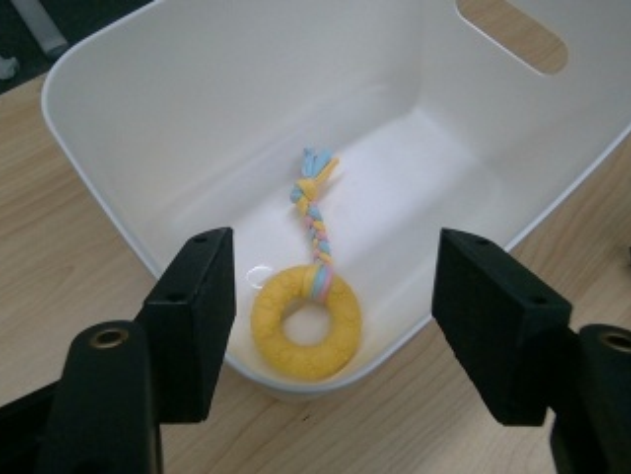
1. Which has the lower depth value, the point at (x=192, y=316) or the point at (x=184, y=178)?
The point at (x=192, y=316)
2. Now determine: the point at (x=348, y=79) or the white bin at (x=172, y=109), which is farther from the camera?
The point at (x=348, y=79)
